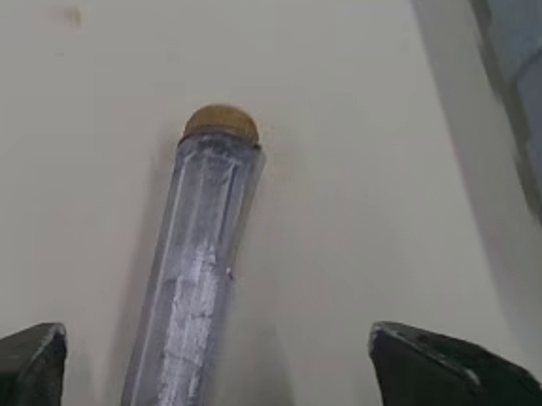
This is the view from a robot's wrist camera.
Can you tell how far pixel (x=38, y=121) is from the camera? roughly 5.1 inches
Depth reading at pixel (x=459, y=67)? roughly 6.2 inches
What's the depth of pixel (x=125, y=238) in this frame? roughly 4.9 inches
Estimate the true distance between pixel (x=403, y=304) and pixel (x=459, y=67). roughly 2.1 inches
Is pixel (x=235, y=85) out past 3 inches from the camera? yes
